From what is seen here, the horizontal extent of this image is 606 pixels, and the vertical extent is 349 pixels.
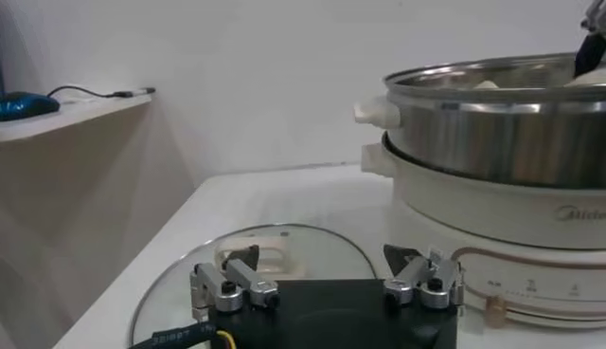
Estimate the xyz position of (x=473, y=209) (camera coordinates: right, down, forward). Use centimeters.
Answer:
(14.5, 2.7, 26.7)

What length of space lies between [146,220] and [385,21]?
2.422 feet

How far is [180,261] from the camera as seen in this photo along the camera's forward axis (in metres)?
0.442

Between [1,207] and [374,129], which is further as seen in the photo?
[1,207]

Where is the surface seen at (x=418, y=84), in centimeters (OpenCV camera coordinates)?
(15.3, -12.6, 42.3)

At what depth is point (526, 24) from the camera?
1.941ft

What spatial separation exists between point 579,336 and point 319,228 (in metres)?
0.309

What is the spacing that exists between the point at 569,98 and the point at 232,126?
619 mm

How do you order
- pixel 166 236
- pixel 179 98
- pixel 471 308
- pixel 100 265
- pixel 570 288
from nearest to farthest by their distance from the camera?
pixel 570 288 < pixel 471 308 < pixel 166 236 < pixel 179 98 < pixel 100 265

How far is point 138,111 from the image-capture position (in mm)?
708

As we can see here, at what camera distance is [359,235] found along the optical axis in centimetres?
46.0

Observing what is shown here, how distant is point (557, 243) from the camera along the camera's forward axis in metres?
0.244

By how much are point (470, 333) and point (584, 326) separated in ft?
0.298

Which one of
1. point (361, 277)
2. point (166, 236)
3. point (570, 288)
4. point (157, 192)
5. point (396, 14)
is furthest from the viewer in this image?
point (157, 192)

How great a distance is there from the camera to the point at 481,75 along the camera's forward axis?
43.1 cm

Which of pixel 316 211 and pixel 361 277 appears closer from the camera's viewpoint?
pixel 361 277

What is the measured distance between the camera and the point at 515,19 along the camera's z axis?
0.590m

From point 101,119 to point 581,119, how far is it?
838mm

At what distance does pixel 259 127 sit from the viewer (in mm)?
711

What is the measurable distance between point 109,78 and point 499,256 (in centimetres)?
79.3

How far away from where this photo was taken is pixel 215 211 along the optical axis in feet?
1.910

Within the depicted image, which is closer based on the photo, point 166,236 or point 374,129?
point 166,236

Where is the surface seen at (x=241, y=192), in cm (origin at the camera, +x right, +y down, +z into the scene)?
(-13.3, 3.0, 64.8)
